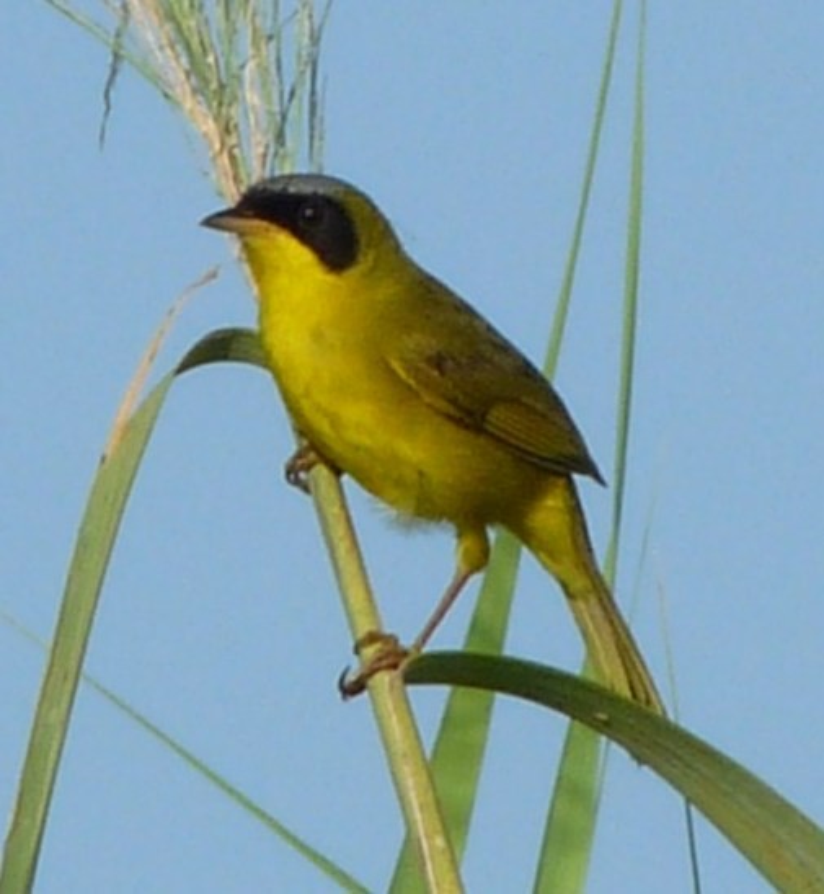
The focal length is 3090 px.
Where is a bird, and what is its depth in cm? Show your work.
Location: (421, 398)
Opposite edges: (250, 188), (661, 712)
Apparent size = √((661 - 250)² + (712 - 188)²) = 666 px
Actual size ≈ 12.0 cm
Distance = focal length × actual size / apparent size = 3090 × 12.0 / 666 = 55.7 cm
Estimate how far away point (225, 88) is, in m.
0.41
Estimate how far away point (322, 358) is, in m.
0.53
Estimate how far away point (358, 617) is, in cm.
41.0
